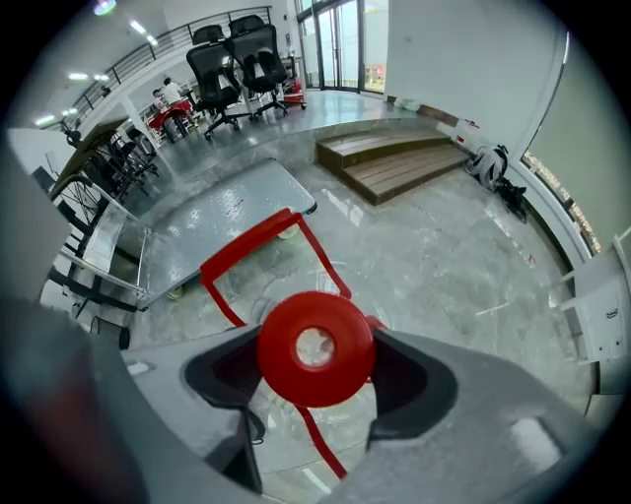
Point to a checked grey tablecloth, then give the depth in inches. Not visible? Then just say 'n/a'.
n/a
